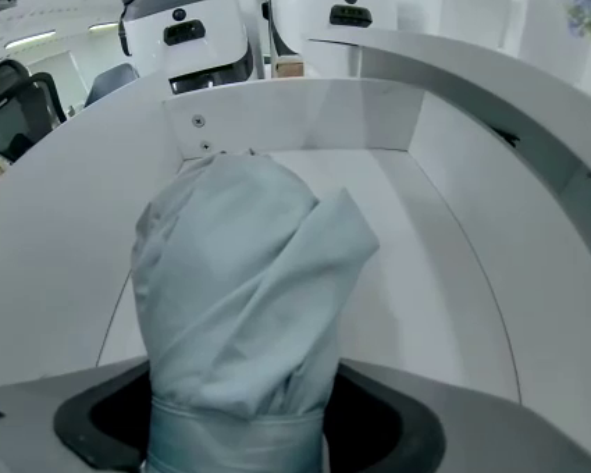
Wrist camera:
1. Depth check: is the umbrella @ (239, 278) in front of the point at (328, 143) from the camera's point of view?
yes
